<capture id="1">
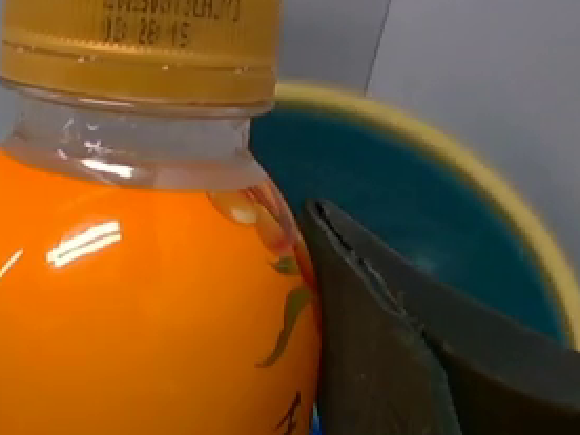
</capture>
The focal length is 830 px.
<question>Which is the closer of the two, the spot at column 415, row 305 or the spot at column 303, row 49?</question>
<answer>The spot at column 415, row 305.</answer>
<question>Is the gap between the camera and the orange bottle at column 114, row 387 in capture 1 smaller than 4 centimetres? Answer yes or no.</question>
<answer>No.</answer>
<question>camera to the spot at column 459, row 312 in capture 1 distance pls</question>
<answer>10.0 centimetres.</answer>
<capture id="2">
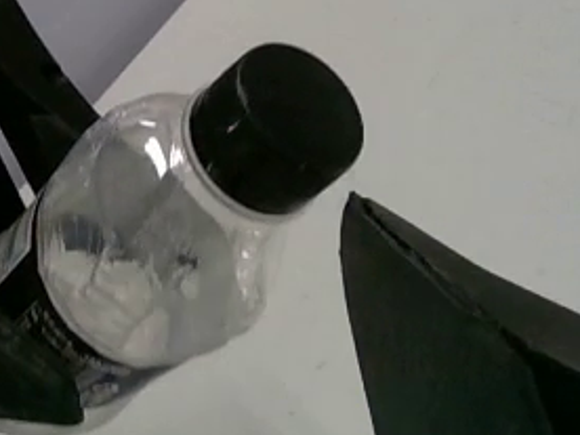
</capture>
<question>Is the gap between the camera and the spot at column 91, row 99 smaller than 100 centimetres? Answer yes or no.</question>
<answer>Yes.</answer>
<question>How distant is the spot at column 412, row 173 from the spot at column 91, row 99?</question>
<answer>45.6 centimetres.</answer>
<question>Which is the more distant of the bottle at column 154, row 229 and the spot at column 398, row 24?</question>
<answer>The spot at column 398, row 24.</answer>
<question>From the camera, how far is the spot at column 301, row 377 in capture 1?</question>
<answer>11.3 centimetres.</answer>
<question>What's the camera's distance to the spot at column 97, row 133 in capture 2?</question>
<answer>18.5 centimetres.</answer>
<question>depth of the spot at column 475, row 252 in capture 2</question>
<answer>43.9 centimetres.</answer>
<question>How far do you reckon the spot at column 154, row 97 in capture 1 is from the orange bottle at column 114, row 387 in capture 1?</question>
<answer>3.6 centimetres.</answer>
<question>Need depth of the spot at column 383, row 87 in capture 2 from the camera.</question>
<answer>55.8 centimetres.</answer>
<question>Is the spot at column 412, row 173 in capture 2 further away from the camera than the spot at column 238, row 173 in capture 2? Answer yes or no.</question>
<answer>Yes.</answer>
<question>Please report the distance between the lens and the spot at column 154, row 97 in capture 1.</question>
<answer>10.3 centimetres.</answer>
